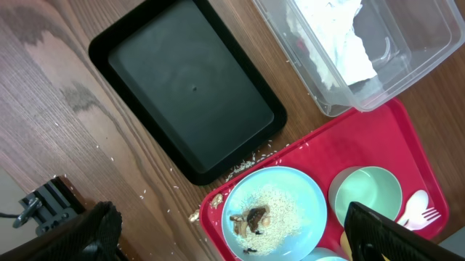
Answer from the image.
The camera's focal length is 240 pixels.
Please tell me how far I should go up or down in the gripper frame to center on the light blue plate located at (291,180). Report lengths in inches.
The gripper's vertical error to the light blue plate located at (291,180), expressed in its own frame, is 7.5 in down.
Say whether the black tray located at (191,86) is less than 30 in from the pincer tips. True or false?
true
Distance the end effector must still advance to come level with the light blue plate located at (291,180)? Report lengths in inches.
The light blue plate located at (291,180) is 10.5 in ahead.
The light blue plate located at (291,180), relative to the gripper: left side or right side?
Right.
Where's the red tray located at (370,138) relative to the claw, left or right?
Right, judging by the image.
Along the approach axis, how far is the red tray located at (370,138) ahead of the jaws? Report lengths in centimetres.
About 31.3 cm, forward only.
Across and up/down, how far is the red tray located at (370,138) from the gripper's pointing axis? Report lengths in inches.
The alignment correction needed for the red tray located at (370,138) in the gripper's own frame is 10.0 in right and 5.2 in down.
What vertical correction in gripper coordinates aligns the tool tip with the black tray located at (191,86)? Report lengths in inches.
The up/down offset of the black tray located at (191,86) from the tool axis, in the gripper frame, is 1.4 in down.
